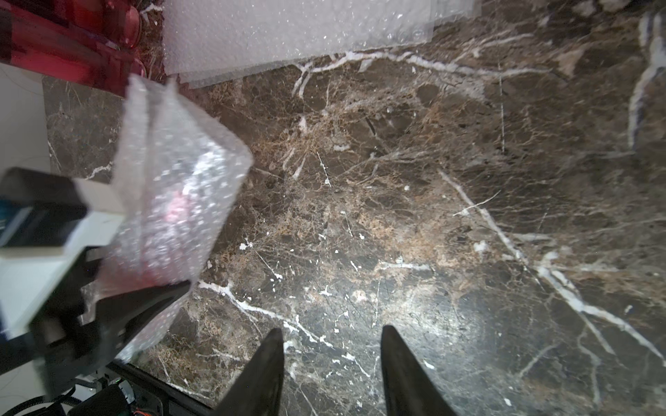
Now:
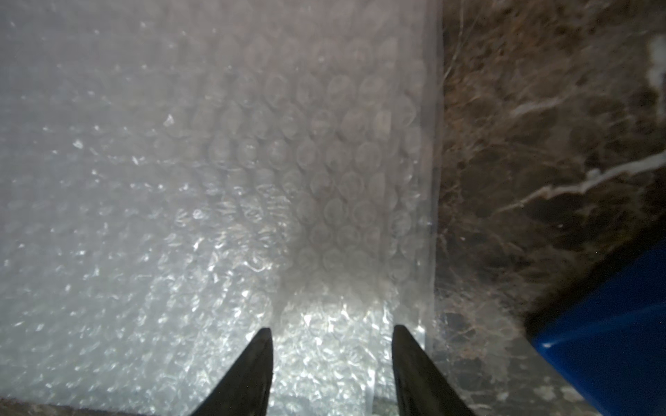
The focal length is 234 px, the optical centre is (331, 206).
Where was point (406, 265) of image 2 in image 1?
out of view
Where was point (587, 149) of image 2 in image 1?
out of view
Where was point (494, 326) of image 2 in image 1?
out of view
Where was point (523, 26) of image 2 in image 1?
out of view
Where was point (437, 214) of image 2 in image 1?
out of view
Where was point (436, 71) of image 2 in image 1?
out of view
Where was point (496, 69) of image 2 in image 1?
out of view
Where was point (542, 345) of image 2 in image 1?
out of view
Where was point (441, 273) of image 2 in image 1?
out of view
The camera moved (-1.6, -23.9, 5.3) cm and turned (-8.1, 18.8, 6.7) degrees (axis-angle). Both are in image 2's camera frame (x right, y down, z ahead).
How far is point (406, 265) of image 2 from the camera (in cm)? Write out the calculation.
Same point in image 1: out of view, so can't triangulate
Estimated depth ≈ 10.2 cm
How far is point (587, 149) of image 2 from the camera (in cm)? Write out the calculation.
Same point in image 1: out of view, so can't triangulate
Estimated depth ≈ 9.0 cm
